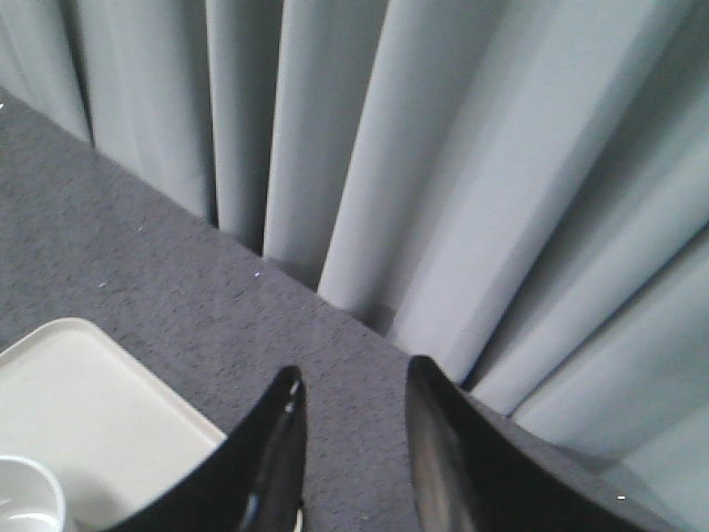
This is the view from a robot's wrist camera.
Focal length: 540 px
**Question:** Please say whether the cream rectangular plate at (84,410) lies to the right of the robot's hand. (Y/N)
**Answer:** N

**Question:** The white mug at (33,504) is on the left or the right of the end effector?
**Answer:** left

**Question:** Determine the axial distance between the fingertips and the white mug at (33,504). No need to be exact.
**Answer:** It's 22 cm.

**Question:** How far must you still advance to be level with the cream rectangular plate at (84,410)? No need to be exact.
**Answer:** Estimated 29 cm.

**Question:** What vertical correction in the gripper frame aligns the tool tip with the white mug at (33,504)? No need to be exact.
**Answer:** In the gripper frame, the vertical correction needed to align with the white mug at (33,504) is 25 cm down.

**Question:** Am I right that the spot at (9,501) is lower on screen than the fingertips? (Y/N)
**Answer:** Y.

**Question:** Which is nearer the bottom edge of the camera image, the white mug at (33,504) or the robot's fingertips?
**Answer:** The white mug at (33,504) is closer to the bottom edge than the robot's fingertips.

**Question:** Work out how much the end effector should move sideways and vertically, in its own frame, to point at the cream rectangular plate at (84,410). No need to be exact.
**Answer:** Move the gripper 23 cm to the left and 22 cm down.

